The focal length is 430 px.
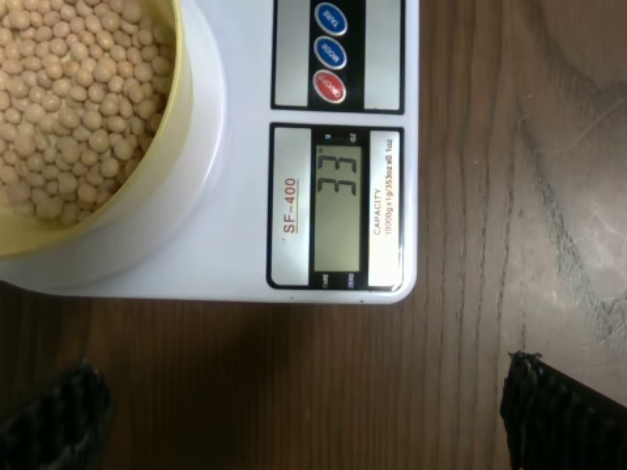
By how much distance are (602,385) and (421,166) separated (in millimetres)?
123

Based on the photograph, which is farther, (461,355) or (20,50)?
(461,355)

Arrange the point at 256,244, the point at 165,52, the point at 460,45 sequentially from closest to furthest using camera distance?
the point at 165,52
the point at 256,244
the point at 460,45

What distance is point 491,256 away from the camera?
0.19 meters

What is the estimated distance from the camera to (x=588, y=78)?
19.1cm

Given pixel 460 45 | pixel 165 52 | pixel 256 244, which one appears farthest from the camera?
pixel 460 45

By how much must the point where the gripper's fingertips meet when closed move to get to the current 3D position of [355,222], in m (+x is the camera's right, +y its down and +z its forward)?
(0.020, -0.039, 0.080)

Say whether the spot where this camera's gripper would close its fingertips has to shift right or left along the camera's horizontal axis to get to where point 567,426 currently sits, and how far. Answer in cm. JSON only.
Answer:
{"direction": "right", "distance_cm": 4.9}

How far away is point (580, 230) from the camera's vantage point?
18.6 cm

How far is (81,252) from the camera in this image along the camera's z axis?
15.7cm

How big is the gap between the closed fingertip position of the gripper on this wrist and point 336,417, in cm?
10.4

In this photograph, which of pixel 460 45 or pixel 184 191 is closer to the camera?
pixel 184 191

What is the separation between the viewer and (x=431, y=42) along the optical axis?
19.6 cm

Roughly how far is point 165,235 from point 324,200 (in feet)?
0.21

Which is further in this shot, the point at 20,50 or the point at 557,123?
the point at 557,123

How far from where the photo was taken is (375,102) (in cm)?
17.9

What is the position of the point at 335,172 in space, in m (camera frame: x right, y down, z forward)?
(0.009, -0.026, 0.176)

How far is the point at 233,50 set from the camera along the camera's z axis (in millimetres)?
178

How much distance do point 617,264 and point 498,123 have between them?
0.263 feet

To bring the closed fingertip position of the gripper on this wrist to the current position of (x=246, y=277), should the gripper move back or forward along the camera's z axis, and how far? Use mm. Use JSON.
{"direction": "forward", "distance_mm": 78}

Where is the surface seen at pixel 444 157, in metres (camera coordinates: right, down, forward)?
(0.059, -0.035, 0.192)

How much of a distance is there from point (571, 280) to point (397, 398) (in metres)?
0.09

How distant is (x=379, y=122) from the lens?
178 mm

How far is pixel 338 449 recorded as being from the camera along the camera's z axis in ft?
0.61

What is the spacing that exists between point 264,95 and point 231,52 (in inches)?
0.93

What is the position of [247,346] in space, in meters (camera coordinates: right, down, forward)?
(-0.030, 0.050, 0.191)

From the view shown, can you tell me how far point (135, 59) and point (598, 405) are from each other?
0.17 meters
